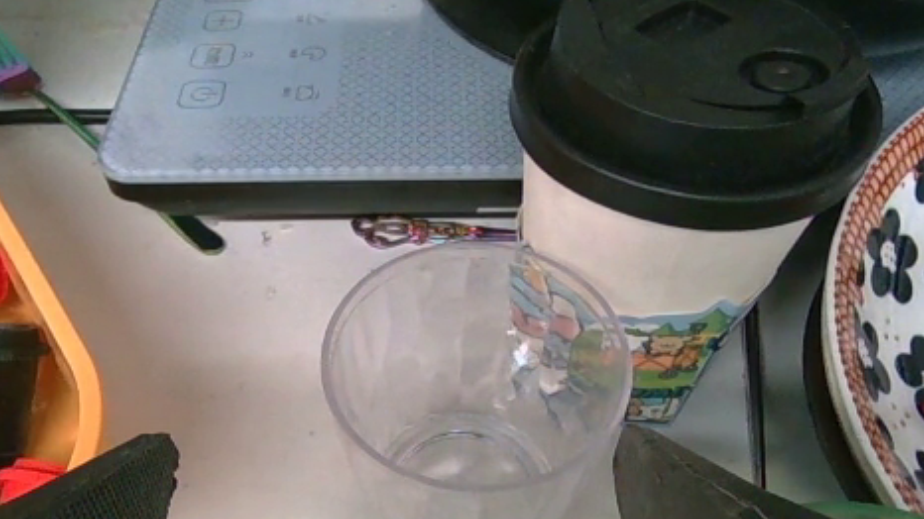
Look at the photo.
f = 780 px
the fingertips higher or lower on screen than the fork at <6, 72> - Lower.
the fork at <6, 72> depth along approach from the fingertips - 263 millimetres.
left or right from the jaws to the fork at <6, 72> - Left.
